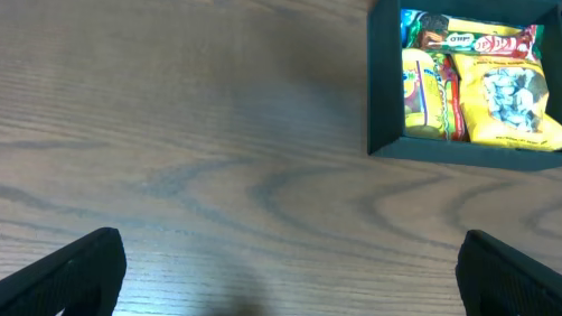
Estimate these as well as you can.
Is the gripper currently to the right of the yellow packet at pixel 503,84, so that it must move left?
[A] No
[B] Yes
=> [A] No
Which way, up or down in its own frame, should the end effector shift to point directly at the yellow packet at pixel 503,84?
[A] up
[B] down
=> [B] down
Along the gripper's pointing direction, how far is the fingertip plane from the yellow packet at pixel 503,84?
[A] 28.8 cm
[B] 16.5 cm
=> [A] 28.8 cm
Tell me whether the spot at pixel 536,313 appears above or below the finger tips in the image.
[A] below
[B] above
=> [A] below
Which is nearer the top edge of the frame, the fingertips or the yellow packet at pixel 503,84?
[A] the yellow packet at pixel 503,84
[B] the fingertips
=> [A] the yellow packet at pixel 503,84
